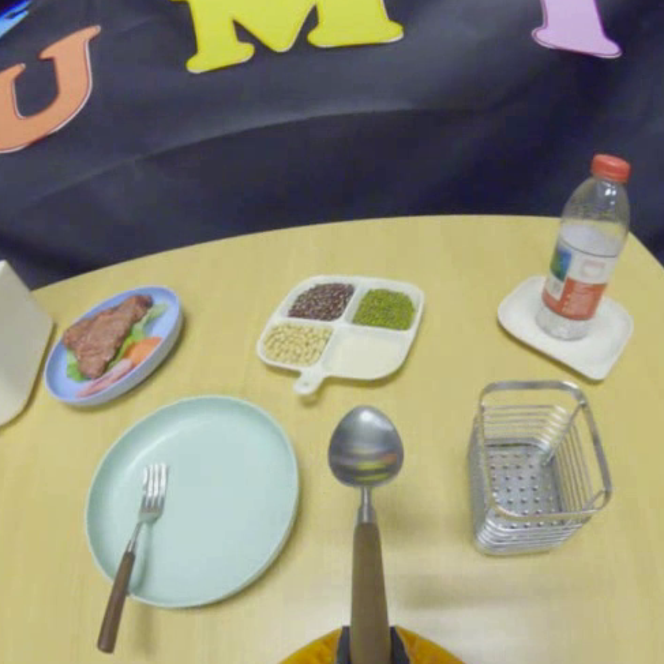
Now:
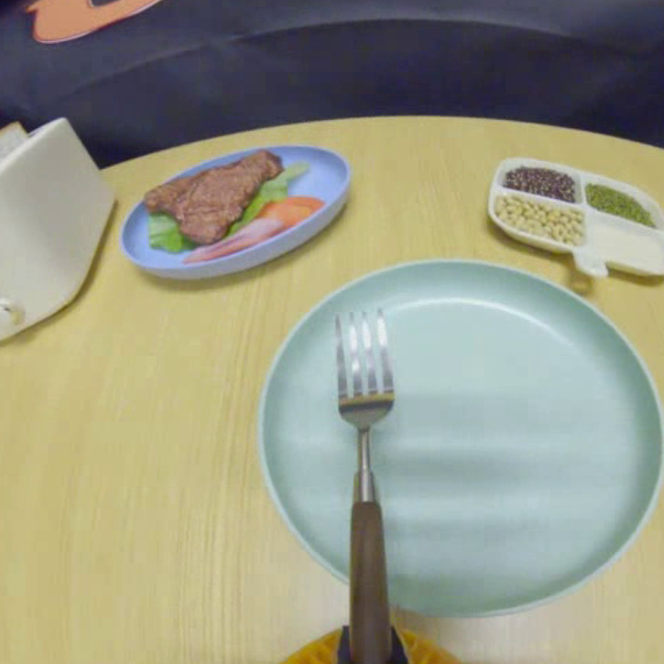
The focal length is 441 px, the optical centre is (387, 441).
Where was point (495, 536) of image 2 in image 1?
[192, 571]
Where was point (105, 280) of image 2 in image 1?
[41, 397]
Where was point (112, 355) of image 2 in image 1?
[41, 452]
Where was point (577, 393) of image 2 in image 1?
[261, 484]
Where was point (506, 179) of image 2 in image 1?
[293, 303]
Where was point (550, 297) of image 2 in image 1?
[256, 417]
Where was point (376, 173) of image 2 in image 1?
[216, 301]
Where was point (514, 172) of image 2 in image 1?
[305, 293]
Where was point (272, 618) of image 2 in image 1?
[94, 606]
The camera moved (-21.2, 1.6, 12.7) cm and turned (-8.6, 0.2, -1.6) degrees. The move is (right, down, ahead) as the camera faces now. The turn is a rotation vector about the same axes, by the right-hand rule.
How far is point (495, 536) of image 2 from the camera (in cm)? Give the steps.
Match in image 1: (192, 571)
Lens distortion: too large to triangulate
Depth by eye ≈ 20.0 cm
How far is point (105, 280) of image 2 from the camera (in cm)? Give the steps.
Match in image 1: (41, 397)
Lens distortion: too large to triangulate
Depth by eye ≈ 30.5 cm
